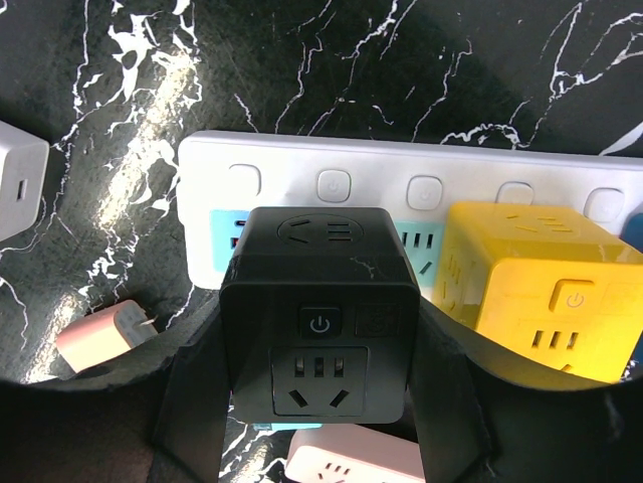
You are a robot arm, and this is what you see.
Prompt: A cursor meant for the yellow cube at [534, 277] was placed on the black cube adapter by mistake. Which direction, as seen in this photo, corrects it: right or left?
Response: right

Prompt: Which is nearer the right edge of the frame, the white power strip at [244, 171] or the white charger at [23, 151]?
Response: the white power strip

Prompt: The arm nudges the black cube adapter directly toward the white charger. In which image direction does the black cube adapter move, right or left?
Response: left

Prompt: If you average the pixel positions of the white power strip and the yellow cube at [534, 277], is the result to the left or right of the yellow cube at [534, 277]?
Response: left

